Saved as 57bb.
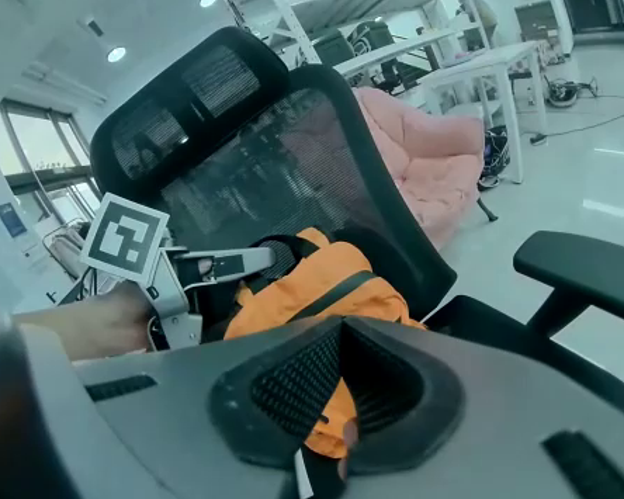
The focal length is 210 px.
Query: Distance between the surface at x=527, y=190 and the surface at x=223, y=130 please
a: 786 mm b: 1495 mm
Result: b: 1495 mm
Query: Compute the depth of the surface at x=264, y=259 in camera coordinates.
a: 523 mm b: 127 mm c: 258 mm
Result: c: 258 mm
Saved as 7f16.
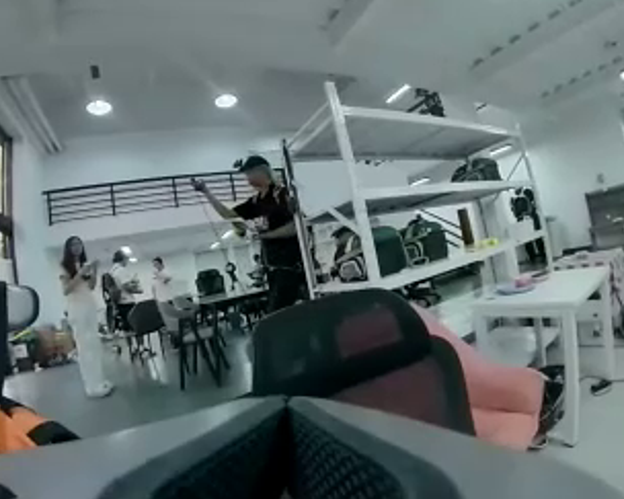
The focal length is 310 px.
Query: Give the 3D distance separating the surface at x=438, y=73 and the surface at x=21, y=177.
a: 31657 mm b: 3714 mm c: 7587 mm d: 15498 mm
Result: c: 7587 mm
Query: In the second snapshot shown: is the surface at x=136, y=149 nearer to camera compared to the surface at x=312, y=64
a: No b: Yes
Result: a: No
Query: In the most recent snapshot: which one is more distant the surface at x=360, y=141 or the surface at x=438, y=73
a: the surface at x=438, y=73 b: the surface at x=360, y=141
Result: a: the surface at x=438, y=73
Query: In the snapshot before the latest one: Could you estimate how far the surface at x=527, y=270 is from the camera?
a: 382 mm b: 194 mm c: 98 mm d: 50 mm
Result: b: 194 mm
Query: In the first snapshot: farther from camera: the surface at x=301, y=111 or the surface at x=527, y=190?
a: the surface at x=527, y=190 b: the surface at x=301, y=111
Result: a: the surface at x=527, y=190
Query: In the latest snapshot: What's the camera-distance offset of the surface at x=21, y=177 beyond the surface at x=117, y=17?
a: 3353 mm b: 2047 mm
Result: a: 3353 mm
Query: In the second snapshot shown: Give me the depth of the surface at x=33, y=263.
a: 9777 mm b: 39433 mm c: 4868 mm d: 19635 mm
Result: c: 4868 mm
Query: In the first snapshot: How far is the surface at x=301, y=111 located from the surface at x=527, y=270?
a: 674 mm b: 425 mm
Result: b: 425 mm
